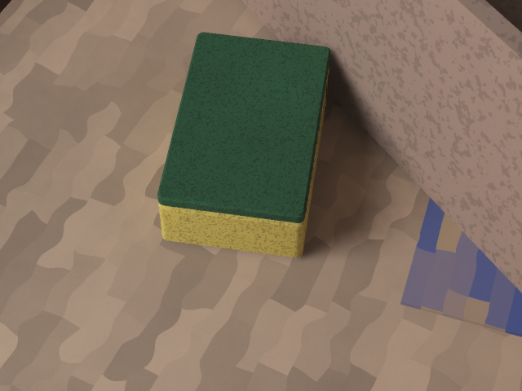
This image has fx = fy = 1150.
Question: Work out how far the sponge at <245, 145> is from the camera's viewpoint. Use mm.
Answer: 499 mm

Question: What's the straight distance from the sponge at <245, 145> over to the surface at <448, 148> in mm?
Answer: 87 mm

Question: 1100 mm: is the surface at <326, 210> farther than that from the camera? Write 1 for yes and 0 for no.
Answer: 0

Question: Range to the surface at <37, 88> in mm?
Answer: 561 mm

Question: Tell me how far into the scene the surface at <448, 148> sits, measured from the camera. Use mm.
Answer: 488 mm

